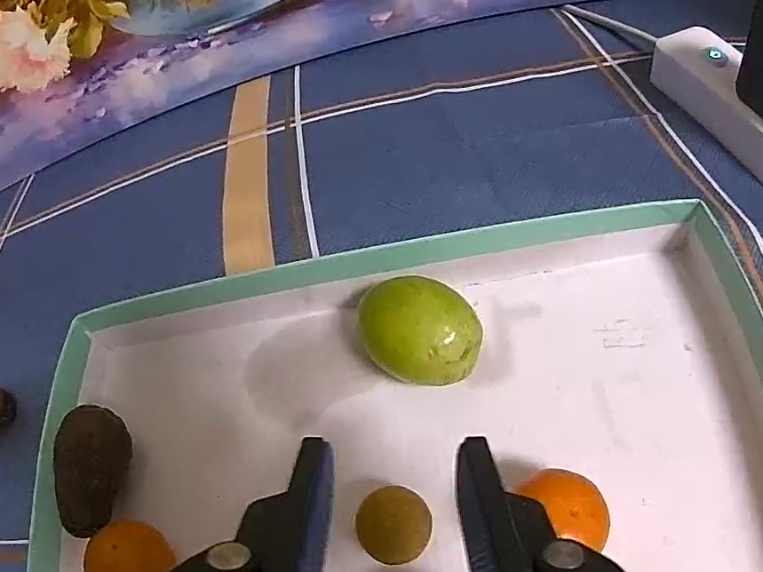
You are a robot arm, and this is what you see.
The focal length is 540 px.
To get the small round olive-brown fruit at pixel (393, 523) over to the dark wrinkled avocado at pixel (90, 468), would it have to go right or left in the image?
Left

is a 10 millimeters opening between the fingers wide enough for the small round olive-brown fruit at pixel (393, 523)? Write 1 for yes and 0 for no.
0

